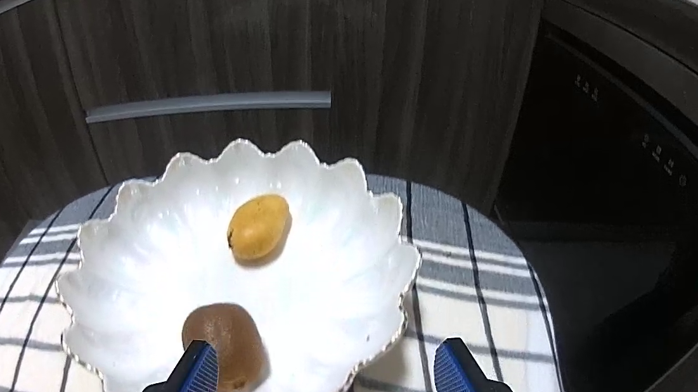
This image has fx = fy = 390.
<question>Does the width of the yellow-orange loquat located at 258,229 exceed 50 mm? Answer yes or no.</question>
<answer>yes</answer>
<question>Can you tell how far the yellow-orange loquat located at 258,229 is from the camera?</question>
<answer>~337 mm</answer>
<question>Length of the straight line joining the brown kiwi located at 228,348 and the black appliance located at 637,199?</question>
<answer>~504 mm</answer>
